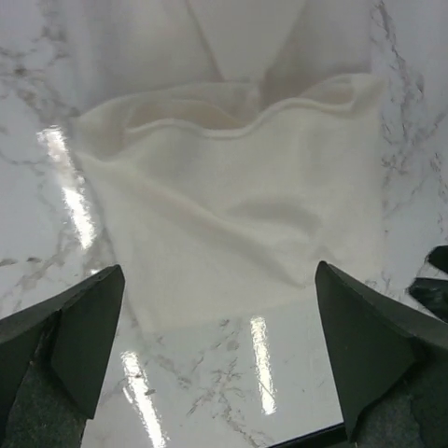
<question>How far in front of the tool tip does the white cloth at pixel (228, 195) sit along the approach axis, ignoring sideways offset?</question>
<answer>about 11.3 centimeters</answer>
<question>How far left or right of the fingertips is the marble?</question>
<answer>left: 15.3 centimeters</answer>
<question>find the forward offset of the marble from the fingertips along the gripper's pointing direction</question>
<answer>about 8.6 centimeters</answer>
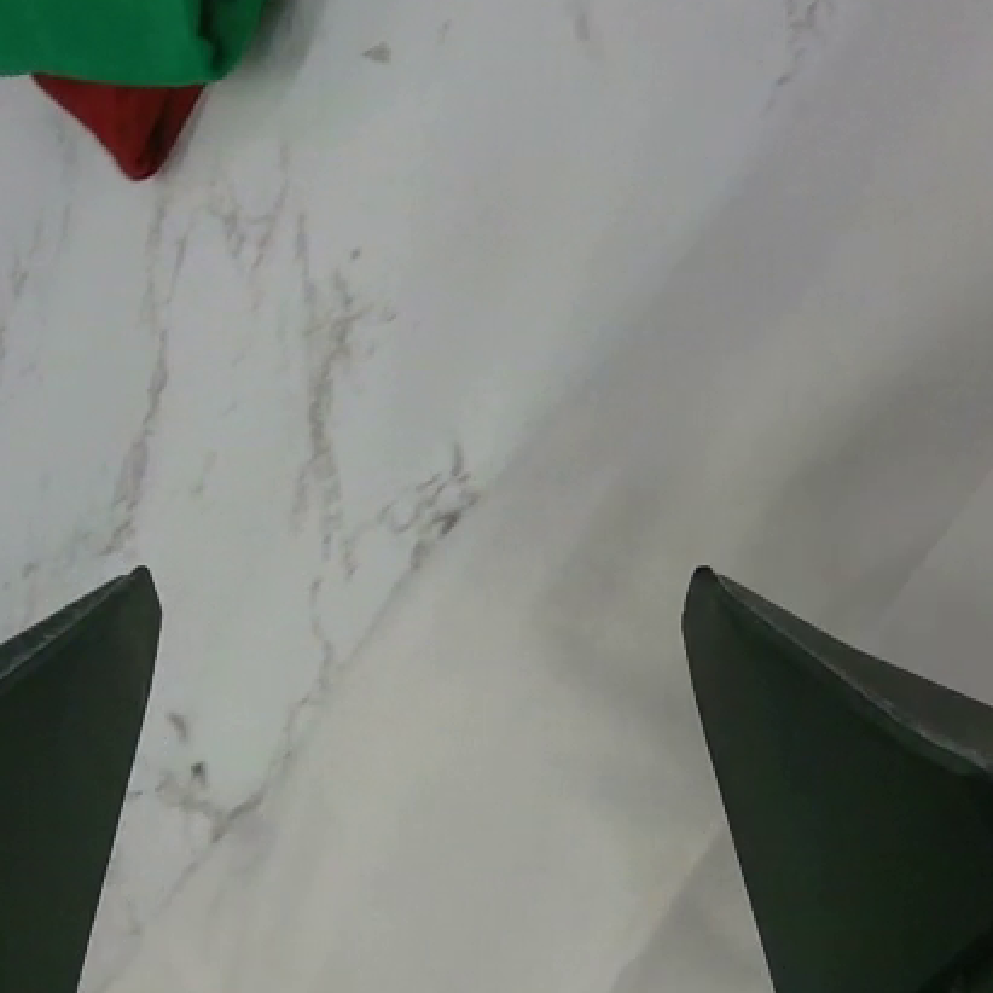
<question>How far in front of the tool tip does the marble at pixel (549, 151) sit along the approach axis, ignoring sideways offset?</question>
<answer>about 13.5 centimeters</answer>
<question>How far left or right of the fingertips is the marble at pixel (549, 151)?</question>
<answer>right: 3.3 centimeters</answer>
